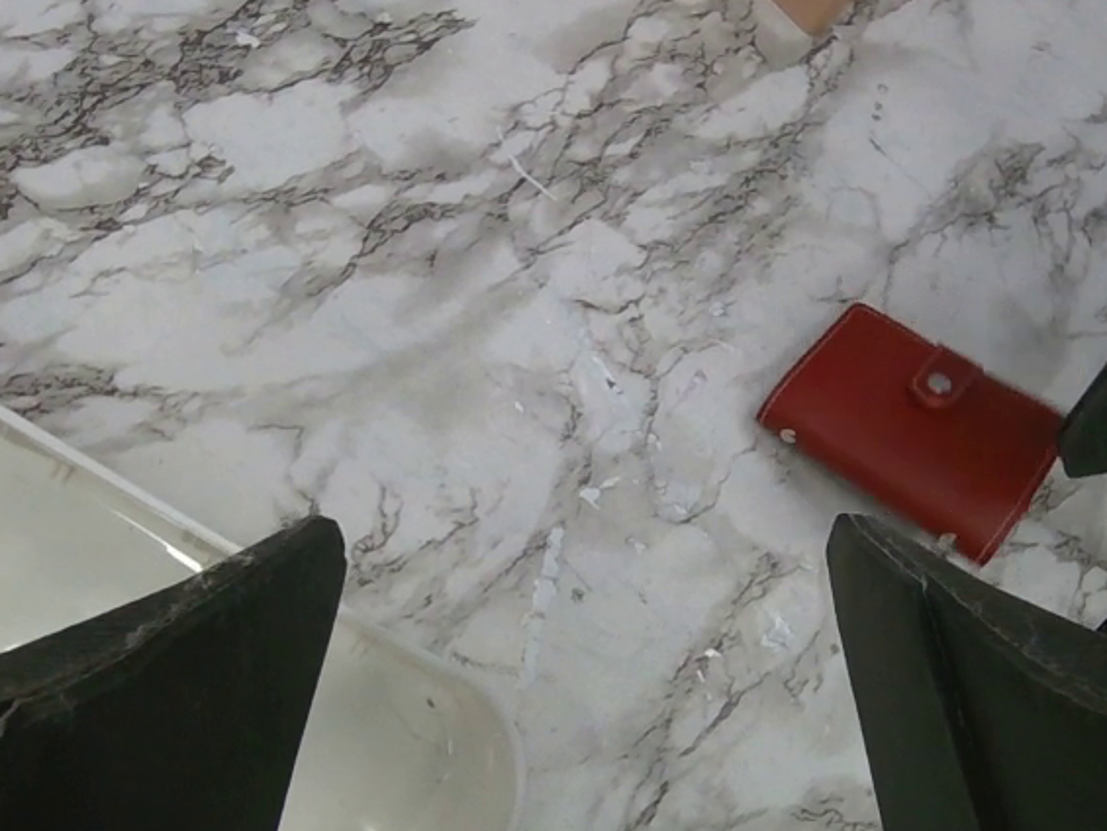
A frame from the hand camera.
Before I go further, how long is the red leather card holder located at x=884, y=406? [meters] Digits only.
0.103
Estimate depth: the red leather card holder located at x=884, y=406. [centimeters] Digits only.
34.3
